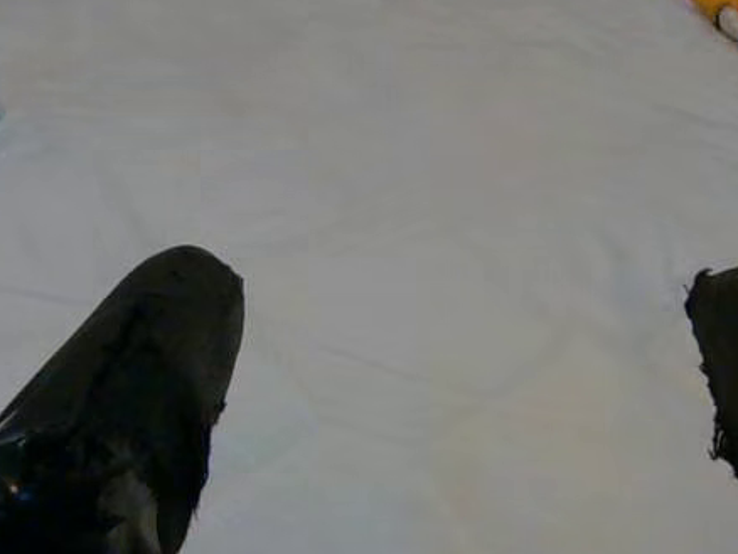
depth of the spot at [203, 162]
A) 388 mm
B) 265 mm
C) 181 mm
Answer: A)
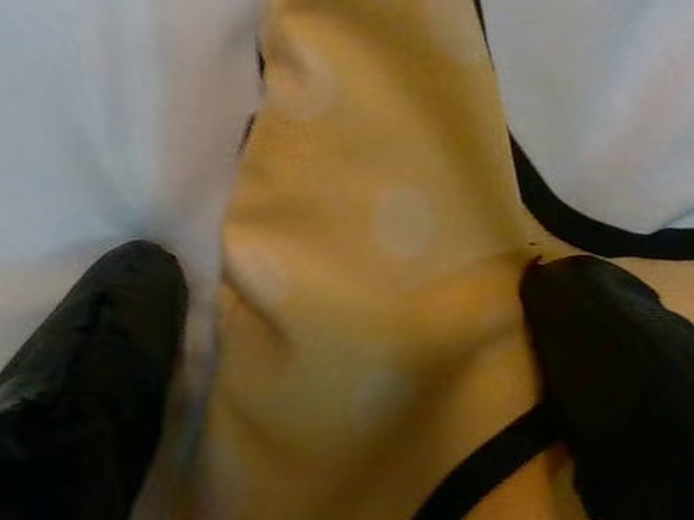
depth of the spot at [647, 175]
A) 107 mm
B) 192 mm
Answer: A)
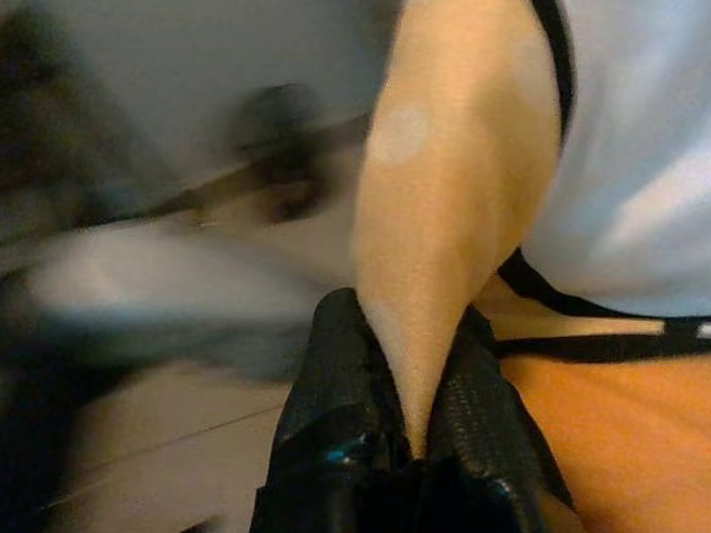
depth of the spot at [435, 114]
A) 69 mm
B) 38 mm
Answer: A)
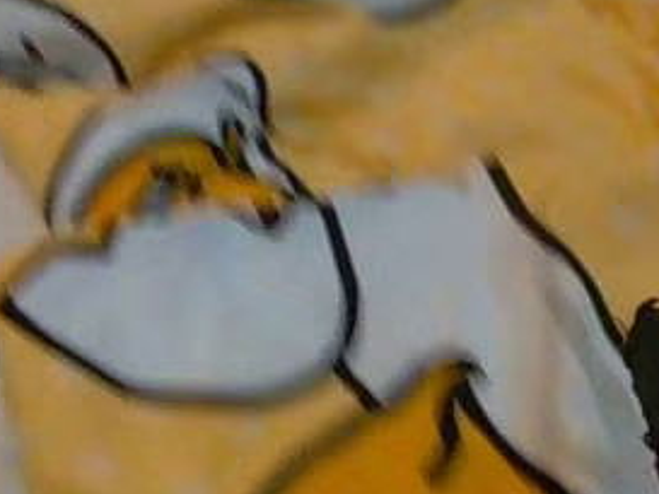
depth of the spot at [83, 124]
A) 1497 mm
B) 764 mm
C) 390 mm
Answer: C)
